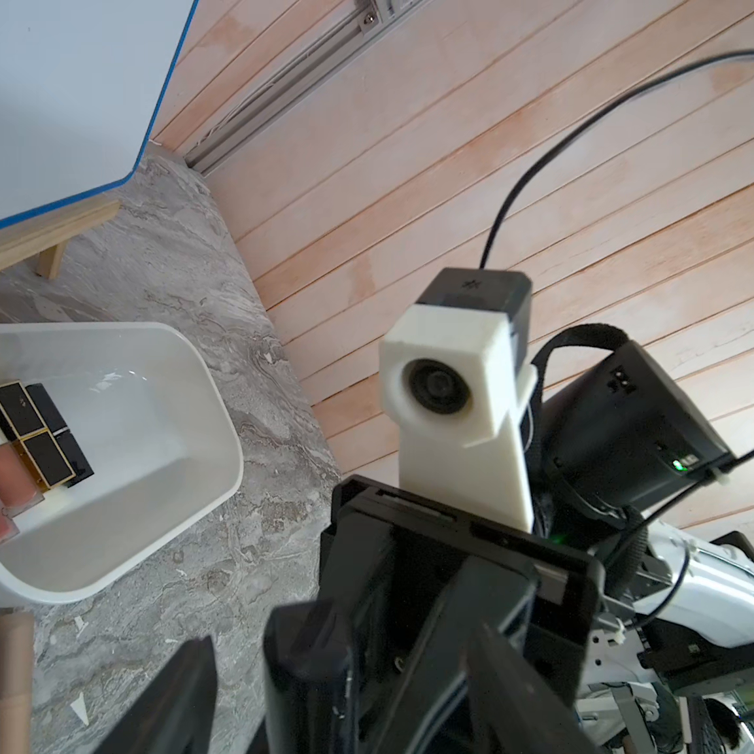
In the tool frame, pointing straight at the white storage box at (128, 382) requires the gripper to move down.
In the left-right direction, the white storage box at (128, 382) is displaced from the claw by 20 centimeters to the left.
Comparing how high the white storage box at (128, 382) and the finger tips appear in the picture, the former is higher.
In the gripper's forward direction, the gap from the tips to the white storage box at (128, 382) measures 31 centimeters.
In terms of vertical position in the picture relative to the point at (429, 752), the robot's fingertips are further up.
